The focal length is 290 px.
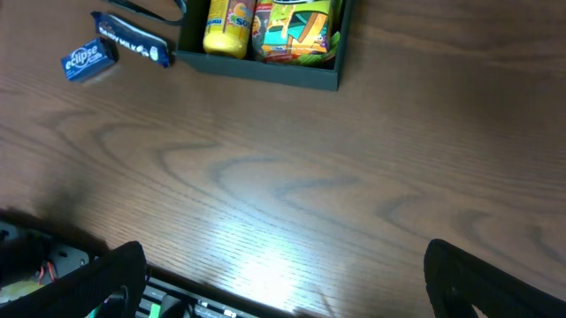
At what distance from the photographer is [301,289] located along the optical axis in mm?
385

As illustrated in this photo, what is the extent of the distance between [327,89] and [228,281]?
0.30 m

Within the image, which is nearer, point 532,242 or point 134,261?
point 134,261

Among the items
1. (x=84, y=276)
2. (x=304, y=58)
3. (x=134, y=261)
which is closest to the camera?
(x=84, y=276)

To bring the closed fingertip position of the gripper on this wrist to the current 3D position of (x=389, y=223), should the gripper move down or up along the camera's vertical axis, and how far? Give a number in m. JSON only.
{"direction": "down", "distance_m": 0.049}

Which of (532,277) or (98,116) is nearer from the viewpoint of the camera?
(532,277)

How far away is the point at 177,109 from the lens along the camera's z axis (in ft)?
1.41

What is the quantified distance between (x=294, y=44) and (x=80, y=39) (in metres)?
0.38

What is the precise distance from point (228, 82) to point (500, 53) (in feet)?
1.17

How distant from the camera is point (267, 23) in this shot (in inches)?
13.49

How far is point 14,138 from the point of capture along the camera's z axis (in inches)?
18.90

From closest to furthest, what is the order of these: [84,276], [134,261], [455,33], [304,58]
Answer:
[84,276] < [134,261] < [304,58] < [455,33]

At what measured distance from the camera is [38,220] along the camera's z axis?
0.47 m

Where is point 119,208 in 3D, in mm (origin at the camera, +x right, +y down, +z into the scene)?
(-248, 78, 440)

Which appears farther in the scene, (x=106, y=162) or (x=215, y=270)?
(x=106, y=162)

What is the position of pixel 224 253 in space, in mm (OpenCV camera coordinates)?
(-80, 137, 407)

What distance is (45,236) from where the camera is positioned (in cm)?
43.7

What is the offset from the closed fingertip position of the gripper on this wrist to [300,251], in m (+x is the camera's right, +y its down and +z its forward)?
(0.027, 0.092, 0.293)

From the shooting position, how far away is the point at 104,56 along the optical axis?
0.43 metres

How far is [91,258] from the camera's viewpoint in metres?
0.41

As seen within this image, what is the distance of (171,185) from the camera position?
1.396 ft

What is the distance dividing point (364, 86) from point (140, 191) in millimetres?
361

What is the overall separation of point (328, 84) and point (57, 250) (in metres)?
0.46

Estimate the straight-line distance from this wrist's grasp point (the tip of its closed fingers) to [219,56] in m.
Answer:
0.30

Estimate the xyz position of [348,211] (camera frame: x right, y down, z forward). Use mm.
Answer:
(89, 71, 378)

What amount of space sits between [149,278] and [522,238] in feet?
1.60

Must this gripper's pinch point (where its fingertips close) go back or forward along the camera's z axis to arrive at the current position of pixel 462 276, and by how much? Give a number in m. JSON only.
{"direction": "back", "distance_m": 0.019}
